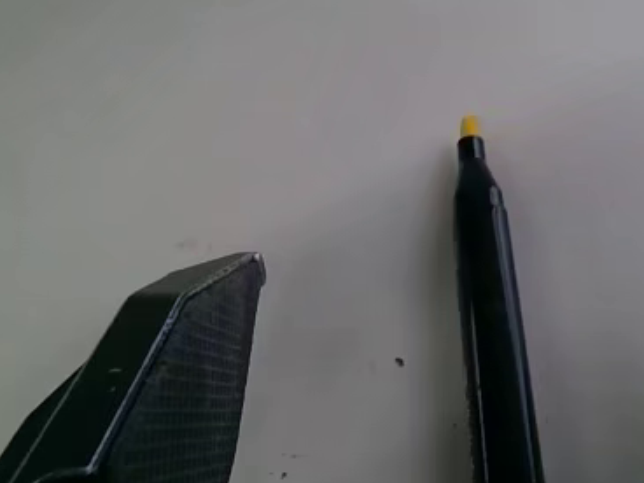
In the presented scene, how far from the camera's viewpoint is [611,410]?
10.3 centimetres

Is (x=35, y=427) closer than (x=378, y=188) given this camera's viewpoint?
Yes

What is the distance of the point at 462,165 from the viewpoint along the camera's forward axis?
0.13 meters

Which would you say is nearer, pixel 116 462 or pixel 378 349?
pixel 116 462

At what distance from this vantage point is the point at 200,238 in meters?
0.13

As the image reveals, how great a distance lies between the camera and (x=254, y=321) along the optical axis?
0.11 metres

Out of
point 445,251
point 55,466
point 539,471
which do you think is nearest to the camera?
point 55,466

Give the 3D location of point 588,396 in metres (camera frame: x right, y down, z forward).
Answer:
(0.042, 0.024, 0.105)

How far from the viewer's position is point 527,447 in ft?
0.32

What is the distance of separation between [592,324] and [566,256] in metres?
0.01

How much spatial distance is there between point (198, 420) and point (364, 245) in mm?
54

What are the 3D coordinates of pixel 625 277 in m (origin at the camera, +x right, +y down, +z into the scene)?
(0.053, 0.006, 0.115)

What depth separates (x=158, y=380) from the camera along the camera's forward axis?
0.07m

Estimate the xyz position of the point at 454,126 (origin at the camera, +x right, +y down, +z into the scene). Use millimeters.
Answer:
(27, -23, 138)

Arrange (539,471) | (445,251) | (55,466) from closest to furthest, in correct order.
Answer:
(55,466), (539,471), (445,251)

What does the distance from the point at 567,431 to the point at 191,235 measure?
73 mm

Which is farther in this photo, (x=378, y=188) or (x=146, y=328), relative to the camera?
(x=378, y=188)

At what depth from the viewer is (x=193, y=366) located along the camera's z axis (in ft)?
0.25

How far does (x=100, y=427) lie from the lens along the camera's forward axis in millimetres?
63

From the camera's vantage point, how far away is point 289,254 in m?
0.12
